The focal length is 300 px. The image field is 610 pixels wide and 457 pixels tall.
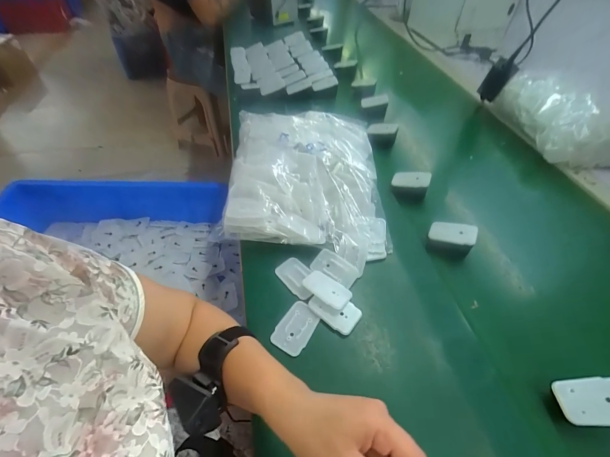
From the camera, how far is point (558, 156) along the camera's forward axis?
23.03 inches

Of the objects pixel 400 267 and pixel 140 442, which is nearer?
pixel 140 442

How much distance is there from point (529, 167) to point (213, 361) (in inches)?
28.94

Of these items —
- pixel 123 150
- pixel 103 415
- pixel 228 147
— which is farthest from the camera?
pixel 123 150

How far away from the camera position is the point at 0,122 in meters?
1.617

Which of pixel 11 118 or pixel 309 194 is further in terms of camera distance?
pixel 11 118

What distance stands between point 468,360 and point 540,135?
0.510m

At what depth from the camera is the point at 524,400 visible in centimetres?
33.9

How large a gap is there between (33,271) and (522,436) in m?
0.467

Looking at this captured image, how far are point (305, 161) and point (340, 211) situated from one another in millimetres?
108

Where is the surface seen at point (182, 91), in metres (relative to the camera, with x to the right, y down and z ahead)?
(-0.556, -0.621, 1.342)

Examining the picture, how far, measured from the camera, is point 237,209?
464mm

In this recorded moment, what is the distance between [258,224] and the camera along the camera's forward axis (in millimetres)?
453

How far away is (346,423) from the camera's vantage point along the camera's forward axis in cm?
21.0

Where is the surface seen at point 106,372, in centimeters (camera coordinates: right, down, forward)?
(-13.2, 9.6, 19.6)

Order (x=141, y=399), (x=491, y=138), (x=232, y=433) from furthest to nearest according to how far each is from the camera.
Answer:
1. (x=491, y=138)
2. (x=232, y=433)
3. (x=141, y=399)

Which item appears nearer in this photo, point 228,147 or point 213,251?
point 213,251

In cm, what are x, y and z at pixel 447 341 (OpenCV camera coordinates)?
(18.3, 14.6, 38.1)

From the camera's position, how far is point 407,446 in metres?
0.202

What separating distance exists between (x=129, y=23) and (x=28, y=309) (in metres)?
2.035

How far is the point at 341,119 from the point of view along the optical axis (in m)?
0.605

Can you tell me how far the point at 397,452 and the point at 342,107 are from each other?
76.3cm

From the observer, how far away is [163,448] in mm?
206
